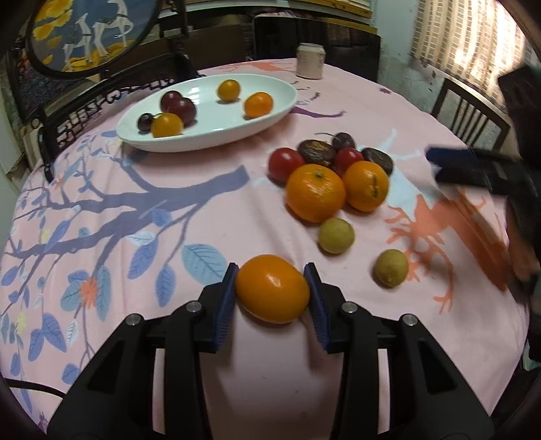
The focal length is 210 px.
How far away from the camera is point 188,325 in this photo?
0.064 meters

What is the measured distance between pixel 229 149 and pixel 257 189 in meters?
0.069

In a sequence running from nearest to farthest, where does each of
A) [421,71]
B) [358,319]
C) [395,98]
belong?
[358,319] < [395,98] < [421,71]

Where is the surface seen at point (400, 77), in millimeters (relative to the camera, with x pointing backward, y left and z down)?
(-1063, -968, -1018)

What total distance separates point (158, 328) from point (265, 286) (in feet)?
0.171

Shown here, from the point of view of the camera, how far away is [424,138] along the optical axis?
0.260 m

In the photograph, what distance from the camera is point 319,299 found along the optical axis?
0.281 feet

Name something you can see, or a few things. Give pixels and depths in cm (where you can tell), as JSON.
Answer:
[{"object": "orange", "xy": [272, 288], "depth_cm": 9.3}, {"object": "pink worktop", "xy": [210, 217], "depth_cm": 15.7}, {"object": "drink can", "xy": [310, 61], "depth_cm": 37.5}, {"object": "white plate", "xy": [271, 112]}]

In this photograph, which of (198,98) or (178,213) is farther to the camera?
(198,98)

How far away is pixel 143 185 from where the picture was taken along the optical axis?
0.178 metres

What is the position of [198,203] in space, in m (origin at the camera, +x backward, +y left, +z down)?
(-0.166, 0.060, -0.009)

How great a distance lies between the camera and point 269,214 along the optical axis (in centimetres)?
16.0

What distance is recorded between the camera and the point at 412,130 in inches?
10.73

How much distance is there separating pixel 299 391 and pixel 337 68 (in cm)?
72.4

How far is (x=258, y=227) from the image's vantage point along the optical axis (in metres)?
0.153

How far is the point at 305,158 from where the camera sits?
18.5 cm

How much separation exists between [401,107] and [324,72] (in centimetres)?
24.8

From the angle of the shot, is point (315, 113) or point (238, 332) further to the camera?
point (315, 113)
